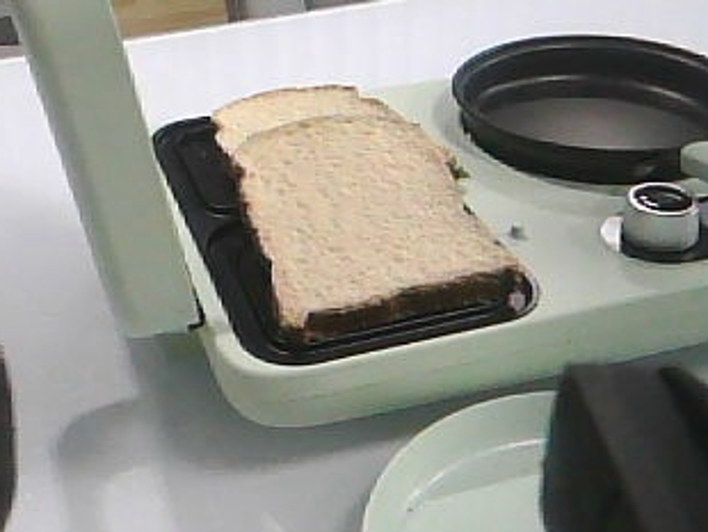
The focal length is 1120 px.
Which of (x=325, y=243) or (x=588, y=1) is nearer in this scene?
(x=325, y=243)

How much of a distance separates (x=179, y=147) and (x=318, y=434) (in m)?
0.20

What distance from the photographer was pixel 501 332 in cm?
48.2

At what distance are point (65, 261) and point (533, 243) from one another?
0.27 meters

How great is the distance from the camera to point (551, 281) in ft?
1.67

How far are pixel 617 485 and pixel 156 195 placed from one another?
0.30m

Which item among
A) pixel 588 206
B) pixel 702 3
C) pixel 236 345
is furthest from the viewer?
pixel 702 3

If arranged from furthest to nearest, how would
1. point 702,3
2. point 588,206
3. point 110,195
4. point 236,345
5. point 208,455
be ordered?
point 702,3
point 588,206
point 208,455
point 236,345
point 110,195

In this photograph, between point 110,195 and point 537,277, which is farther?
point 537,277

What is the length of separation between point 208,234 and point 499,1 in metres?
0.54

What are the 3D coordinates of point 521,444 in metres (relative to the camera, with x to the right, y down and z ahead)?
(0.071, 0.075, 0.492)

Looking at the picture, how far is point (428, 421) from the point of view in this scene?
516 millimetres

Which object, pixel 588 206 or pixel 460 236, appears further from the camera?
pixel 588 206

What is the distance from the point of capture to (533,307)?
0.49 meters

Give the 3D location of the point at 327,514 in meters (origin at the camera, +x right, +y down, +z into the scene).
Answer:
(-0.011, 0.101, 0.472)

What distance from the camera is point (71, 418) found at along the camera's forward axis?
52.0cm

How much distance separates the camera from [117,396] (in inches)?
20.99

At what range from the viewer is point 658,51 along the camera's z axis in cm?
69.5

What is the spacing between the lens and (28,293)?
60.8 cm

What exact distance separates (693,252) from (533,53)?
21.9 cm

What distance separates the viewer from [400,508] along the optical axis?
0.46 m

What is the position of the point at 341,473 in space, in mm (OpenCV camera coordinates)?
(-6, 89, 491)

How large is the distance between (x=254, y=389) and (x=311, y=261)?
65mm
